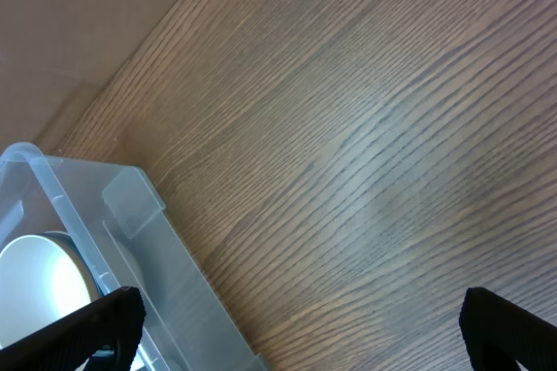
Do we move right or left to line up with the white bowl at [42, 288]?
I'd say left.

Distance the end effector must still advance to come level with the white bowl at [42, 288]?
It's 22.7 centimeters.

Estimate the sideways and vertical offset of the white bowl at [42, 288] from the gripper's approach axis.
Shift 29.8 centimeters to the left and 19.9 centimeters down.

